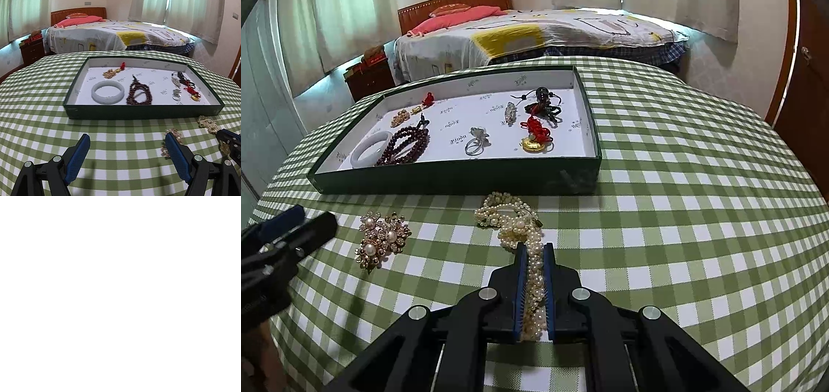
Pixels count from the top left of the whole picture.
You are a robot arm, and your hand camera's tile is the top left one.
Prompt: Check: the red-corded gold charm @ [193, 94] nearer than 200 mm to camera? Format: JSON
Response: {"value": false}

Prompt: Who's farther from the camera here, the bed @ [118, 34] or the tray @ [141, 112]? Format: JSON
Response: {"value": "bed"}

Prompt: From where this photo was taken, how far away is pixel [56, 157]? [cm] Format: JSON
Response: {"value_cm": 6.9}

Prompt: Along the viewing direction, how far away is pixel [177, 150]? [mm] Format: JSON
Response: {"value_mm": 80}

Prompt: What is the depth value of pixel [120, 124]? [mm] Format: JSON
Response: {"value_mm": 185}

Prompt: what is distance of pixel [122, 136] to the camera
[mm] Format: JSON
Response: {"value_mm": 167}

